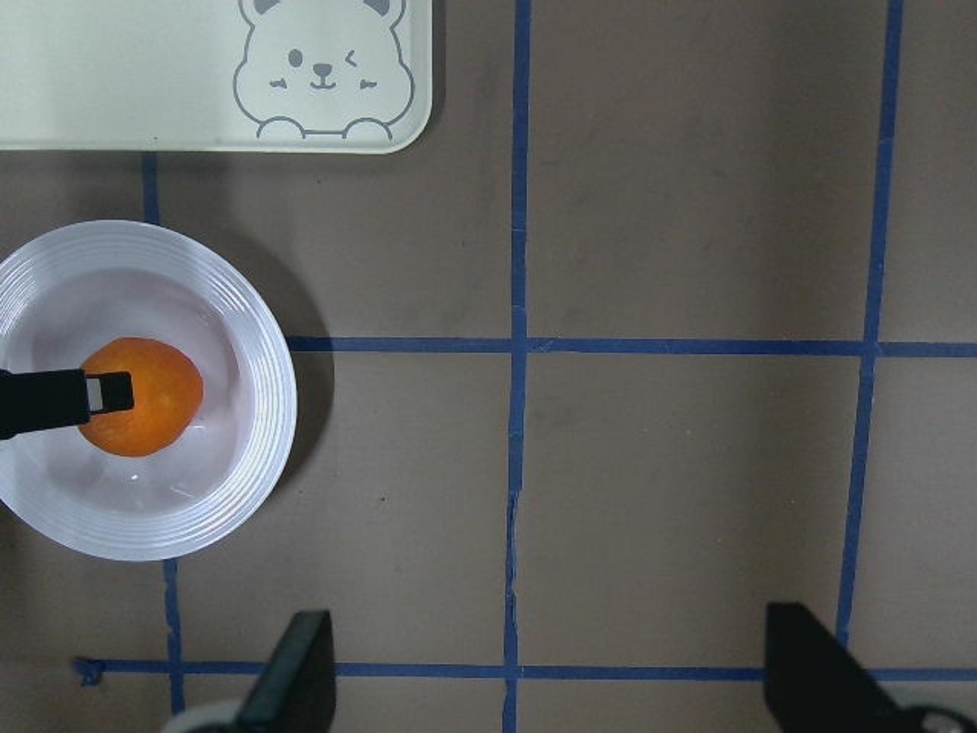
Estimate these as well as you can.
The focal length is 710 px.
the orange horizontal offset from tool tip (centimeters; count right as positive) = -20.9
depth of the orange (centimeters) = 43.2
